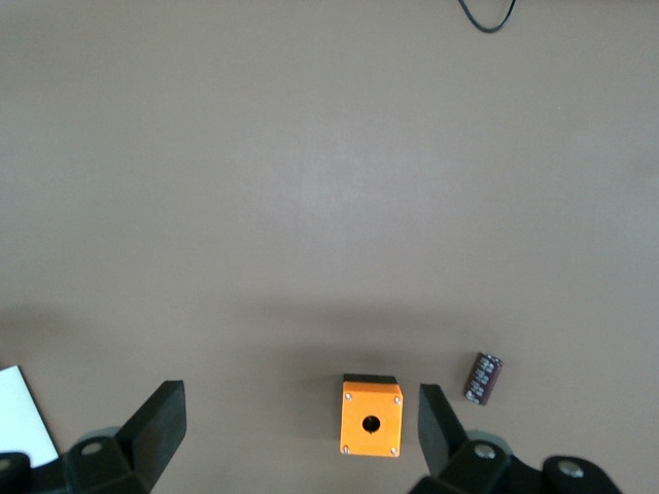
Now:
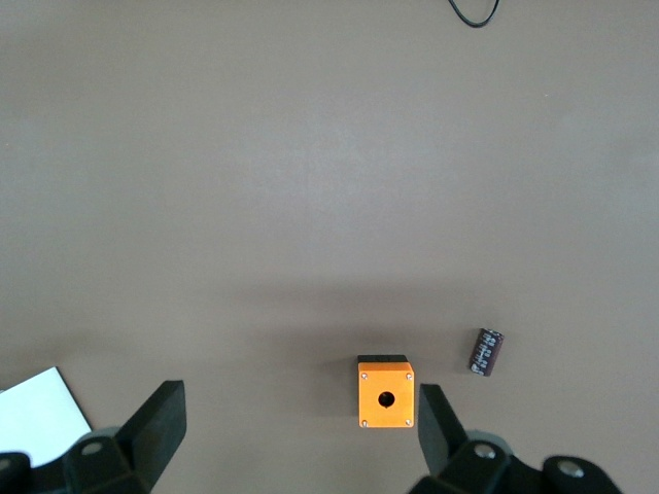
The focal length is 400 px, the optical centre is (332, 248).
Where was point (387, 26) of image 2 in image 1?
[394, 26]
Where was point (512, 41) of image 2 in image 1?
[525, 49]
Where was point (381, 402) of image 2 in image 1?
[365, 427]
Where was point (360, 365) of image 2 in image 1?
[345, 385]
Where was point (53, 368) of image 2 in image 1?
[14, 367]
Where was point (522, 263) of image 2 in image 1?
[526, 285]
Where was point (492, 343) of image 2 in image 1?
[490, 369]
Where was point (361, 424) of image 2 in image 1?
[342, 450]
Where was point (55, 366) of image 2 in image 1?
[16, 365]
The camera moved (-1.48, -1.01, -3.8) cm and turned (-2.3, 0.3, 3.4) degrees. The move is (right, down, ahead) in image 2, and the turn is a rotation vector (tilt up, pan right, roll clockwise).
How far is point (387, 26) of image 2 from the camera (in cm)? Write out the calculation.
Same point in image 1: (394, 26)
Lens distortion: small
Corrected for the turn = (394, 26) rotated by (2.3, -0.3, -3.4) degrees = (379, 1)
Parallax in y = 1 - 26 = -25 px
Pixels from centre = 1 - 248 = -247 px
Depth = (focal length * move down - pixels from centre * move ahead) / parallax = (400 * (-1.01) - (-247) * (-3.8)) / (-25) = (-404 - 938.6) / (-25) = -1342.6 / (-25) = 53.7 cm
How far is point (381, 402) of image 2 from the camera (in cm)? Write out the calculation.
Same point in image 1: (365, 427)
Lens distortion: small
Corrected for the turn = (365, 427) rotated by (2.3, -0.3, -3.4) degrees = (372, 406)
Parallax in x = 372 - 381 = -9 px, too small to triangulate
Depth: about 54.6 cm
